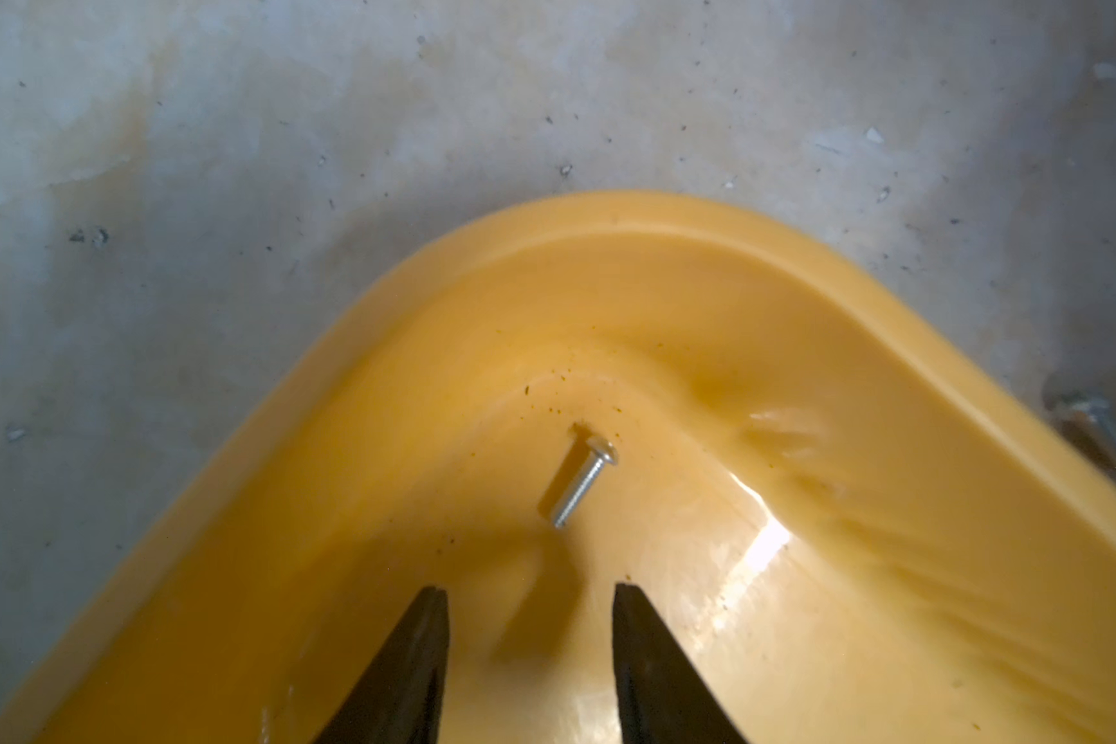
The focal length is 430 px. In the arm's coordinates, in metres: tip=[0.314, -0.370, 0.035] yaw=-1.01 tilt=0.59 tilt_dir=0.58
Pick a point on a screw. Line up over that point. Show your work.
Screw: at (603, 452)
Where the gripper would land: (548, 589)
Offset right in the image ≈ 0.014 m
Offset up in the image ≈ 0.030 m
Image right, in the arm's axes = (cos(yaw), sin(yaw)) = (cos(-1.01), sin(-1.01)) = (0.532, -0.847)
Image up, in the arm's axes = (-sin(yaw), cos(yaw)) = (0.847, 0.532)
Move = offset right × image right + offset up × image up = 0.014 × (0.532, -0.847) + 0.030 × (0.847, 0.532) = (0.033, 0.004) m
New position = tip + move = (0.314, -0.370) + (0.033, 0.004) = (0.347, -0.366) m
Length of the move = √(0.033² + 0.004²) = 0.033 m
Lined up before moving (within 0.02 m)? 0.033 ≥ 0.02, so no
